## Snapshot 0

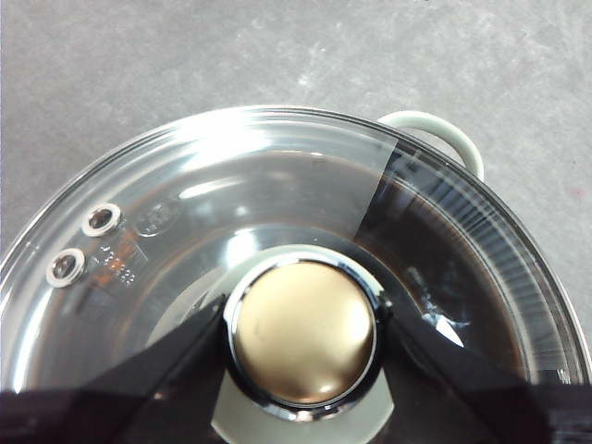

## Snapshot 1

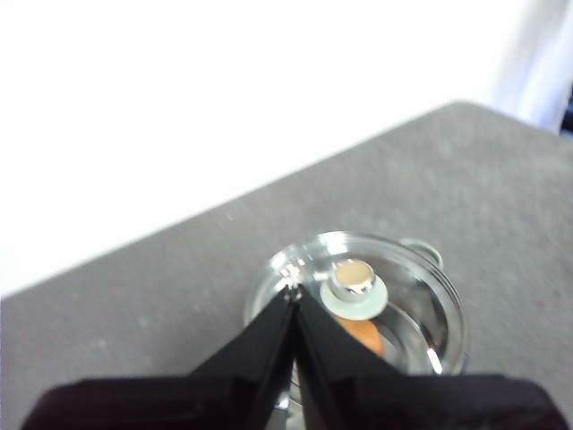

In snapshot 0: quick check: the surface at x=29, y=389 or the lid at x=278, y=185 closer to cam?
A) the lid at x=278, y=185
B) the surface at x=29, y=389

B

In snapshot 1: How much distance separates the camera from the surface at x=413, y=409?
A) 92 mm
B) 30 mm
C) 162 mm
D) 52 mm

D

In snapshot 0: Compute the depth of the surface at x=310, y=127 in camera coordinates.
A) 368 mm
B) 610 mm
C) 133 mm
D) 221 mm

D

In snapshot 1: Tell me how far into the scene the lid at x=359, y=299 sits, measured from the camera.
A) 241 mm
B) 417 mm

B

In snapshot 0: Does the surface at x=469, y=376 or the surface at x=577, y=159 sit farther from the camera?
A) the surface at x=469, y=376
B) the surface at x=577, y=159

B

